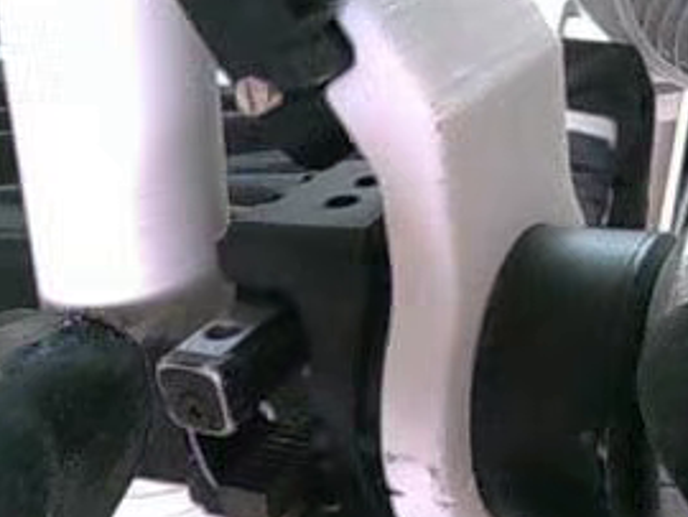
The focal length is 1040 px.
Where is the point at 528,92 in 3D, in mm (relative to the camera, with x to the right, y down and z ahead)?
(26, -23, 148)

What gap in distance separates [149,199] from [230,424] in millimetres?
39

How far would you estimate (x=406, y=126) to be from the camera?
0.440 ft

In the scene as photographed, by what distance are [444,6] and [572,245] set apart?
0.038 metres

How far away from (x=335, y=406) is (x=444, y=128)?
1.78 inches

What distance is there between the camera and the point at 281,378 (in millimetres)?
154

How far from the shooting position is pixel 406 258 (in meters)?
0.141

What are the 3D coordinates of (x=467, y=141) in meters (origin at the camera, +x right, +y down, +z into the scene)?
(0.016, -0.015, 0.137)

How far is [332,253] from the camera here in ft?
0.478

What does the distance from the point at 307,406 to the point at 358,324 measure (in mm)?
19

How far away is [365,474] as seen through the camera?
15.4 centimetres

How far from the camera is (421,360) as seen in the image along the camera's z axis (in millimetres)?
144

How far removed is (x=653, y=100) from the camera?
580 mm

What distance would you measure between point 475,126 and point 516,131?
0.011 meters

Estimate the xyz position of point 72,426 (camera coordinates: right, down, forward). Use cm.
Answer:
(-2.2, 1.3, 8.2)

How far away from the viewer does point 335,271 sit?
14.6 centimetres

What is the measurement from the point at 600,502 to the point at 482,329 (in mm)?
28

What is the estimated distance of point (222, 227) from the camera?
0.172m
